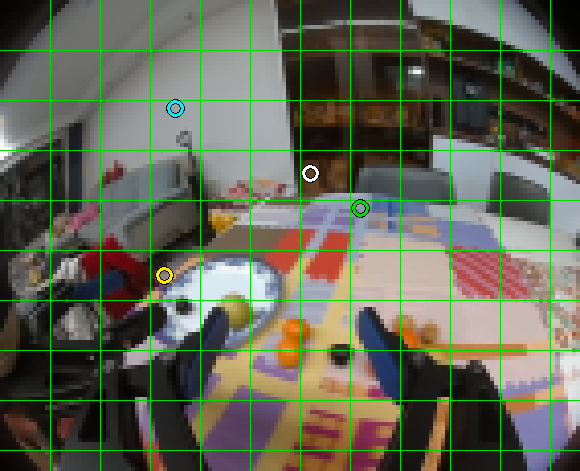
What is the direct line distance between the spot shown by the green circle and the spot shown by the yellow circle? 1729 millimetres
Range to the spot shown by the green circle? 625 millimetres
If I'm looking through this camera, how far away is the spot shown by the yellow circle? 1694 millimetres
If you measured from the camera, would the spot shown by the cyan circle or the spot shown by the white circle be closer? the spot shown by the white circle
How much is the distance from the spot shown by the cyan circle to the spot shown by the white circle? 1634 millimetres
